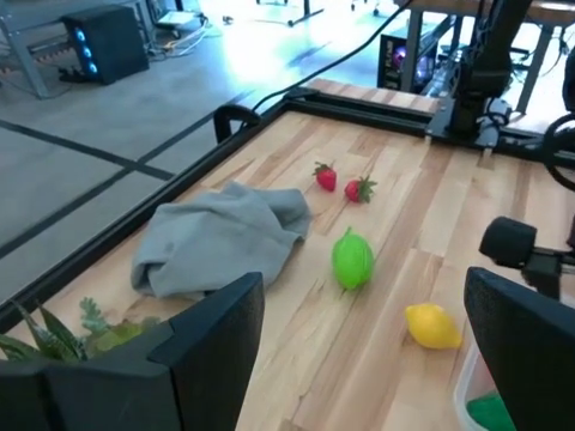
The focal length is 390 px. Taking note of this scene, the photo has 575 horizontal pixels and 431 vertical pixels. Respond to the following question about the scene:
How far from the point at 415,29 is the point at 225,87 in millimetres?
1744

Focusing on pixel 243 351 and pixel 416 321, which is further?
pixel 416 321

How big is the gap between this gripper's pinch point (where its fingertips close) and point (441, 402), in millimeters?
305

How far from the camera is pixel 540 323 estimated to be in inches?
2.66

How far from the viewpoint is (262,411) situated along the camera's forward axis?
13.95 inches

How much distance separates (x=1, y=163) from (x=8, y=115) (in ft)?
2.388

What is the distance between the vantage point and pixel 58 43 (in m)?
3.277

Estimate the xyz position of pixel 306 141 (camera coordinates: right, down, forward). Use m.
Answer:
(0.036, -0.137, 0.728)

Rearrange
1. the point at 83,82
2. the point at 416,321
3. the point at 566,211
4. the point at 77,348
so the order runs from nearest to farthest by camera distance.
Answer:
the point at 77,348 → the point at 416,321 → the point at 566,211 → the point at 83,82

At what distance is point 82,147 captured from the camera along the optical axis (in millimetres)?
2543

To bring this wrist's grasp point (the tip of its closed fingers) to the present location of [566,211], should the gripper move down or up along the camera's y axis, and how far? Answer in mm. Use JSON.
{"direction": "up", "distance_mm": 27}

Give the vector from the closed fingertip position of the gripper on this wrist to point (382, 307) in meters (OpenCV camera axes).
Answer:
(0.087, 0.084, 0.322)

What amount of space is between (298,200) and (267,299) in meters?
0.153

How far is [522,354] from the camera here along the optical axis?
0.242ft

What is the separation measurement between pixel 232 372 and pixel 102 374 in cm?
4.1

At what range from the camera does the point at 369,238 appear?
51.7cm

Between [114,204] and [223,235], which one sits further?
[114,204]

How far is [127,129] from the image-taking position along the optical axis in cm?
269.5

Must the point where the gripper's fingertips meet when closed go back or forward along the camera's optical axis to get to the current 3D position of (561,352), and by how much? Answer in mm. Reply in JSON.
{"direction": "back", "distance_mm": 45}

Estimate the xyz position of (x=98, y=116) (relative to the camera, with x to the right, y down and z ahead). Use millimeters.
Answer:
(-1321, -698, 2885)

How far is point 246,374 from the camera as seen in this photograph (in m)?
0.092

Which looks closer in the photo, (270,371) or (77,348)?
(77,348)

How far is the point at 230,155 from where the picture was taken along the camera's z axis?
0.708 m

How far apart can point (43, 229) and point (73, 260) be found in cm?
169.2

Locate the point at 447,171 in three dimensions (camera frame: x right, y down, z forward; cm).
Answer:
(26.7, -7.3, 62.4)

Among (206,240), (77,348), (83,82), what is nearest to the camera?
(77,348)

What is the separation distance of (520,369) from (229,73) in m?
3.593
